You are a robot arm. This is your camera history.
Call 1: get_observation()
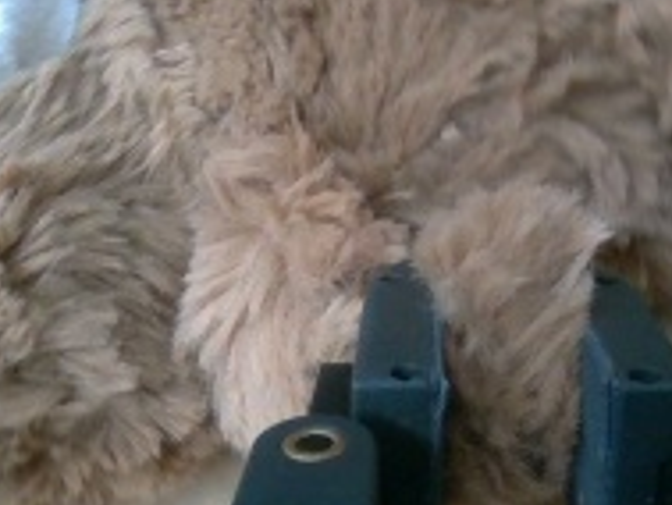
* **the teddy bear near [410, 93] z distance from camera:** 0.128 meters
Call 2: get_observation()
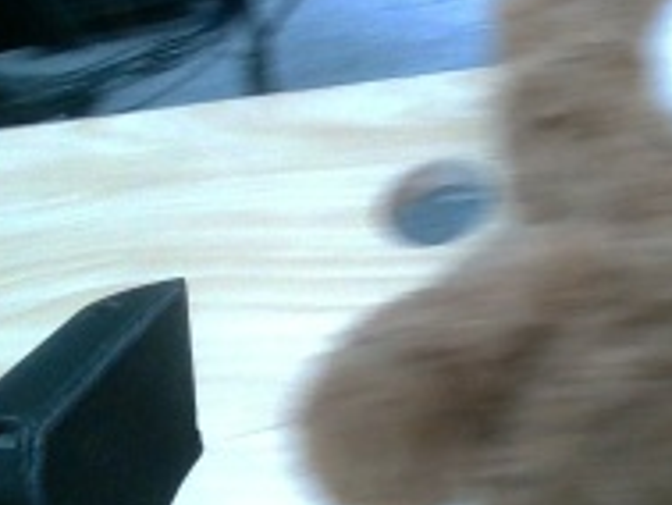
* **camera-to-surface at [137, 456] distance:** 0.086 meters
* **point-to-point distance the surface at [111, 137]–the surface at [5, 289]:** 0.105 meters
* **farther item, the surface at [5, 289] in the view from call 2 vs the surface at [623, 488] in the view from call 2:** the surface at [5, 289] in the view from call 2
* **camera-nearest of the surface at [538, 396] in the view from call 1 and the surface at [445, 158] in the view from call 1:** the surface at [538, 396] in the view from call 1
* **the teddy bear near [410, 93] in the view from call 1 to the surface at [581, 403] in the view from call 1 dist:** 0.063 meters
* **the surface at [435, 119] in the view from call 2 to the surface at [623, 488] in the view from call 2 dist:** 0.247 meters
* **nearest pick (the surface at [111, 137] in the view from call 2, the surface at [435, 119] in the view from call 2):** the surface at [435, 119] in the view from call 2
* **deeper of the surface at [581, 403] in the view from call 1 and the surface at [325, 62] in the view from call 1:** the surface at [325, 62] in the view from call 1
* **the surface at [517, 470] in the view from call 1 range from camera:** 0.087 meters
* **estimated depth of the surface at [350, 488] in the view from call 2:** 0.171 meters
